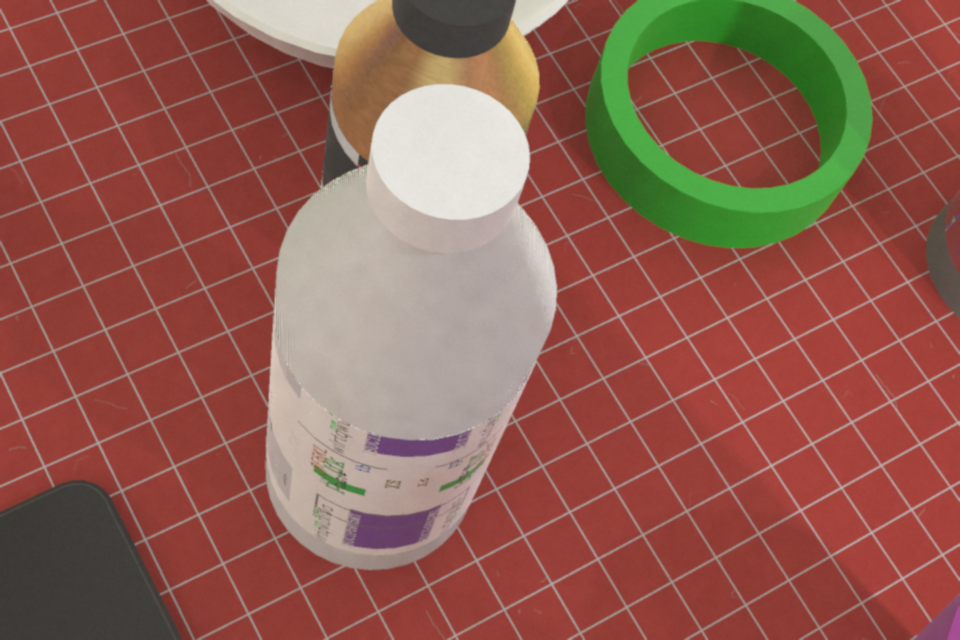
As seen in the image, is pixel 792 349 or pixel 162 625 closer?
pixel 162 625

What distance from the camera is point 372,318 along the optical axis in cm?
29.1

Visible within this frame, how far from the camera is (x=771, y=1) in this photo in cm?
49.6

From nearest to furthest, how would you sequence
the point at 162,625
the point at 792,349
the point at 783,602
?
the point at 162,625, the point at 783,602, the point at 792,349

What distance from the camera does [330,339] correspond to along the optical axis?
0.980 ft

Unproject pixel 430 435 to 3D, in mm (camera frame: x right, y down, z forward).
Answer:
(-11, 26, 317)

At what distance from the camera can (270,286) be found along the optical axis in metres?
0.446

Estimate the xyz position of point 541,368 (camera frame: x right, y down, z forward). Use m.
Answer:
(0.019, 0.015, 0.448)

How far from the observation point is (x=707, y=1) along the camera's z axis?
0.494 metres

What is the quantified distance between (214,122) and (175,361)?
8.6cm

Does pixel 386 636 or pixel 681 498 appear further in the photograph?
pixel 681 498

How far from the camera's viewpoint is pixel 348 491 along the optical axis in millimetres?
355

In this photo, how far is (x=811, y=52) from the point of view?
0.496 metres

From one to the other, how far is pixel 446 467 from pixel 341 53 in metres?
0.114

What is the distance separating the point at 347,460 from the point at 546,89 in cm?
20.2

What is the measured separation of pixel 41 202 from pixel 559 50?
0.604 ft

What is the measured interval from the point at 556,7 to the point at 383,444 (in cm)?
18.8

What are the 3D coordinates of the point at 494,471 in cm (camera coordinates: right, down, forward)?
(0.4, 4.6, 43.1)

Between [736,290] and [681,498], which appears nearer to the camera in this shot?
[681,498]

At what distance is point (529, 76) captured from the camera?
0.376 meters

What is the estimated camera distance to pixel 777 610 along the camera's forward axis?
16.74 inches

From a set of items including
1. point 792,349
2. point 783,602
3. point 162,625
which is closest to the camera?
point 162,625

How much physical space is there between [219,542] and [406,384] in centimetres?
13.4
